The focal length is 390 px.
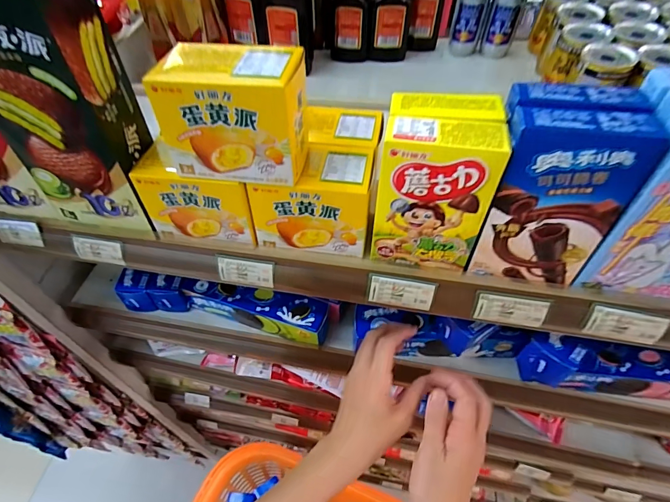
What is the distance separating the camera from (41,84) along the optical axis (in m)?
0.283

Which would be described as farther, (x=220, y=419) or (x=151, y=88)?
(x=220, y=419)

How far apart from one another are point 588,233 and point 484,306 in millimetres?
101

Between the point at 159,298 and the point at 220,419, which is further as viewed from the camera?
the point at 220,419

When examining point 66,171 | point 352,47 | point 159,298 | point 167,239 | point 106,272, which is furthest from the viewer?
point 352,47

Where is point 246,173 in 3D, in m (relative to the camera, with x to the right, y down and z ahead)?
(-0.076, -0.064, 0.324)

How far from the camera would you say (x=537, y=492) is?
920 millimetres

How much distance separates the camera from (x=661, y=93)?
28.5 centimetres

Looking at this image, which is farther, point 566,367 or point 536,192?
point 566,367

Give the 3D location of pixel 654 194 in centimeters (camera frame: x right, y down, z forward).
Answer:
(21.3, -3.7, 28.2)

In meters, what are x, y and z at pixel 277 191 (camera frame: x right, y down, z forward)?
(-0.052, -0.051, 0.337)

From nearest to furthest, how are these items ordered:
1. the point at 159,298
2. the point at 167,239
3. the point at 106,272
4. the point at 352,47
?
1. the point at 167,239
2. the point at 159,298
3. the point at 106,272
4. the point at 352,47

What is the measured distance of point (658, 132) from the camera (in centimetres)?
26.4

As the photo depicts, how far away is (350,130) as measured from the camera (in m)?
0.385

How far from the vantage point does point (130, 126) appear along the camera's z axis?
1.118 feet

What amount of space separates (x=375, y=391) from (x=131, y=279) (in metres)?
0.377

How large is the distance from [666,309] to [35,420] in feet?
3.269

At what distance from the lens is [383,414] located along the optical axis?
0.389 metres

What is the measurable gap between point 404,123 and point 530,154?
0.291 feet

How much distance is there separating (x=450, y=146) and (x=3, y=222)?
0.463m

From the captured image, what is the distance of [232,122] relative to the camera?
28.9 cm

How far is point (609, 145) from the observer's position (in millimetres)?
269

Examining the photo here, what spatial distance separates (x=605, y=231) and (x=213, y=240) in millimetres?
339
